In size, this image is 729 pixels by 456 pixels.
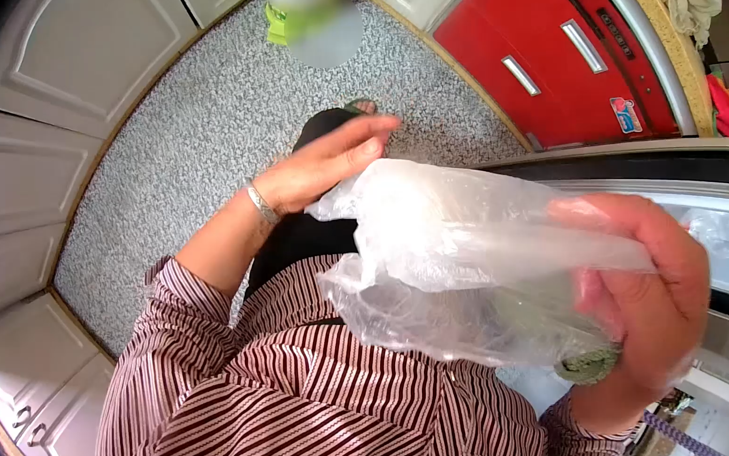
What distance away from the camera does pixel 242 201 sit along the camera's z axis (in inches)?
10.82

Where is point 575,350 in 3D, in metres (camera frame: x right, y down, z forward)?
(0.111, 0.065, 0.114)

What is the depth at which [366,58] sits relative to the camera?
850mm

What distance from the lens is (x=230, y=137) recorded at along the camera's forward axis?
813 mm

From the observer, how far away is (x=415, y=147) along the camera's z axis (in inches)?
35.93

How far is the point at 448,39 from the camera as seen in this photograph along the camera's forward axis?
0.756m

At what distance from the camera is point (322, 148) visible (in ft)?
0.922

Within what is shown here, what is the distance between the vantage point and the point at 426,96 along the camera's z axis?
0.898 meters

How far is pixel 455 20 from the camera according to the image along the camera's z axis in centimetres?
66.3

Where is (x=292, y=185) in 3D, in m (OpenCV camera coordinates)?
(-0.069, -0.040, 0.271)

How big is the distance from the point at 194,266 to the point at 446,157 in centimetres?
84.9

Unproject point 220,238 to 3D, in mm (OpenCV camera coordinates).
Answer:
(-147, 10, 269)

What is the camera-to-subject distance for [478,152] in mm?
945
